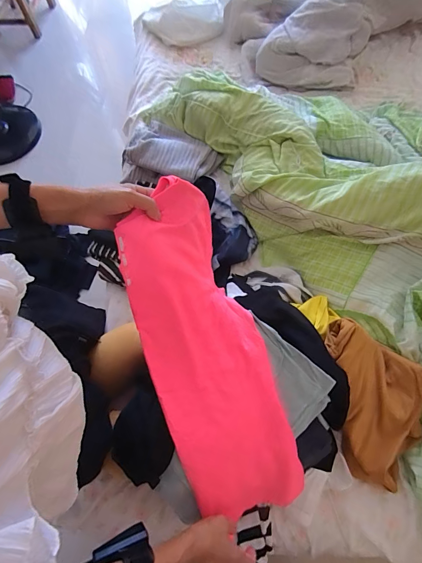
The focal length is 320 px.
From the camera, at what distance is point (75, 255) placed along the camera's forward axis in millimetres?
1394

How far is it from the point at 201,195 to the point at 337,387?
416 mm

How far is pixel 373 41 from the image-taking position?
116.5 cm

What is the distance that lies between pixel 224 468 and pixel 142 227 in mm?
395

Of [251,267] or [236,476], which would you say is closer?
[236,476]

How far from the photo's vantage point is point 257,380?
0.547 meters

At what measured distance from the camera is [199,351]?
1.688 feet

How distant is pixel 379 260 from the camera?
2.439ft

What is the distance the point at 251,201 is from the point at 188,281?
418mm

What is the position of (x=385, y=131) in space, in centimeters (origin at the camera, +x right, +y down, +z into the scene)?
(47.8, -41.0, 88.6)

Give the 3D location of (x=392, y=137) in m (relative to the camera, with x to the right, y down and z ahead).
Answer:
(0.489, -0.388, 0.872)

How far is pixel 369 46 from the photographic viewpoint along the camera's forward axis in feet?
3.780

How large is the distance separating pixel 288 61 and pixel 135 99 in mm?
517

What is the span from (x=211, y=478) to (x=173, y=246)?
0.364 metres

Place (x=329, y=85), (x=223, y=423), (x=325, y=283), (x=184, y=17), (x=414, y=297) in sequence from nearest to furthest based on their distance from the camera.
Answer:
(x=223, y=423) → (x=414, y=297) → (x=325, y=283) → (x=329, y=85) → (x=184, y=17)

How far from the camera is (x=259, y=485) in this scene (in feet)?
1.801

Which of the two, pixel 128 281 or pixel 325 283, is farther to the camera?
pixel 325 283

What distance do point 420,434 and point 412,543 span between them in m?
0.186

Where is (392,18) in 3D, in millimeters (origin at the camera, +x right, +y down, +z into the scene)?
(600, -869, 1072)

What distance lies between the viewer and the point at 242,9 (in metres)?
1.124

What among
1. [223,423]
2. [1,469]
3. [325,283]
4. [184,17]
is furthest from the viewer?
[184,17]

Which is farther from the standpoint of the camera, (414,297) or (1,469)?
(414,297)

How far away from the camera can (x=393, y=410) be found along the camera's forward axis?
62.8 cm
